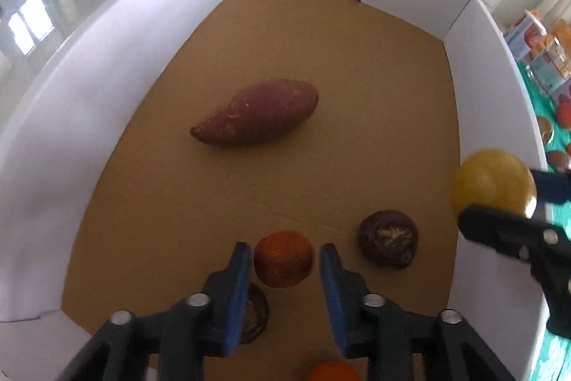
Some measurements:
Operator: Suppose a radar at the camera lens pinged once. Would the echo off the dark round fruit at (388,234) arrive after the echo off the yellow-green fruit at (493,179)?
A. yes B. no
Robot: A.
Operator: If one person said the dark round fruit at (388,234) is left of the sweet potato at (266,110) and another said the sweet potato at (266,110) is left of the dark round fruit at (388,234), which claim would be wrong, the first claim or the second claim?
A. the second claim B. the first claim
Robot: B.
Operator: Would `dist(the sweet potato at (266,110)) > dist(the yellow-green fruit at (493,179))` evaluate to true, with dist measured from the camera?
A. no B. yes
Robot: B.
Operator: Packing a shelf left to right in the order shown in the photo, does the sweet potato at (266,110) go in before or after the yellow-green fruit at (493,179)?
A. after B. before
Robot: B.
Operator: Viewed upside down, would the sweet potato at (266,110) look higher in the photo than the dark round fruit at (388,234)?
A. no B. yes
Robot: A.
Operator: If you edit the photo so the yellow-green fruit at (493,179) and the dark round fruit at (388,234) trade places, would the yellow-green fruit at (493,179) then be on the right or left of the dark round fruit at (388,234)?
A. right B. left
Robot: B.
